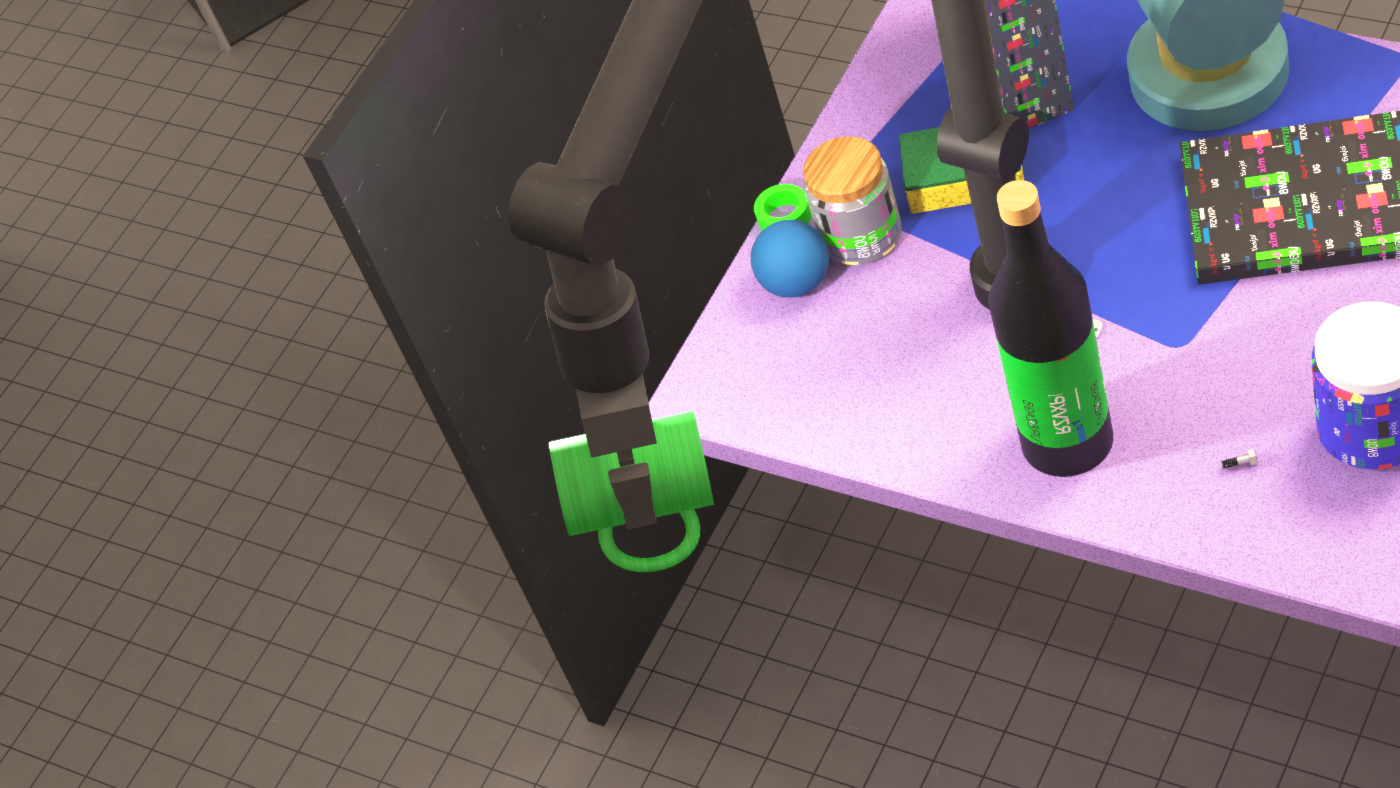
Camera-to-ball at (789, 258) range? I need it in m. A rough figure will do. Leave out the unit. 2.3
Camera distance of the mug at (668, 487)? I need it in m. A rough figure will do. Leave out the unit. 1.8
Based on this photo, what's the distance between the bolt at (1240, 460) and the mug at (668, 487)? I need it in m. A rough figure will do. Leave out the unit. 0.5
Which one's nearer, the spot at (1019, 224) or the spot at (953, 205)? spot at (1019, 224)
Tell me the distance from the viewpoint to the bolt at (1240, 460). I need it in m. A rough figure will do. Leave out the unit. 2.1
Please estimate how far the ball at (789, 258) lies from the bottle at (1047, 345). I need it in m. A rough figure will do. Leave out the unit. 0.3
